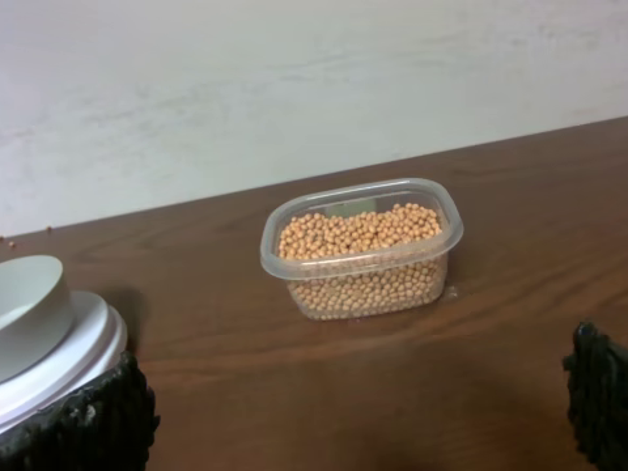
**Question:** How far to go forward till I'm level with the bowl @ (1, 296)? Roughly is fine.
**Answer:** Estimated 24 cm.

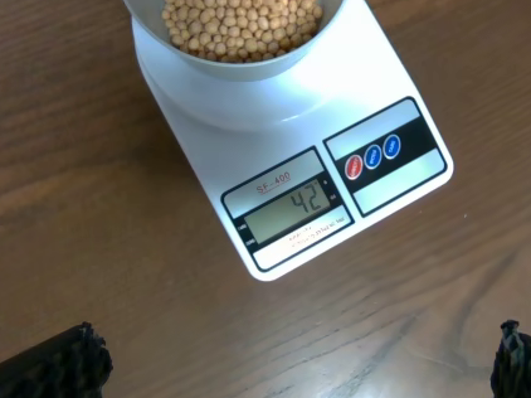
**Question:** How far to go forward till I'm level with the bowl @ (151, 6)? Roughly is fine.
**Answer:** Estimated 18 cm.

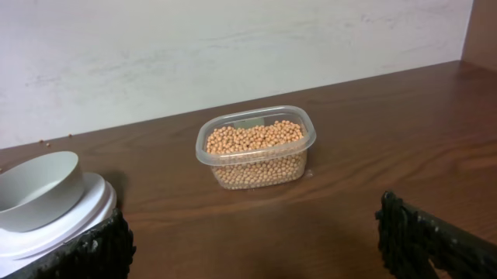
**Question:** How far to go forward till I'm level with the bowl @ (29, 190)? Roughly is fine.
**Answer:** Estimated 22 cm.

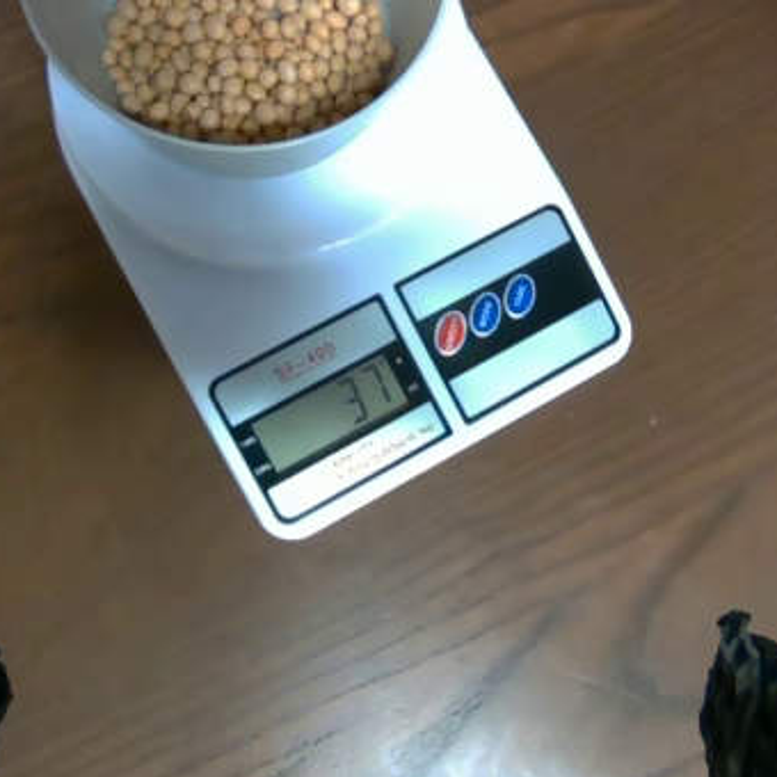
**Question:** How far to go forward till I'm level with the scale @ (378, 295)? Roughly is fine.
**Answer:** Estimated 18 cm.

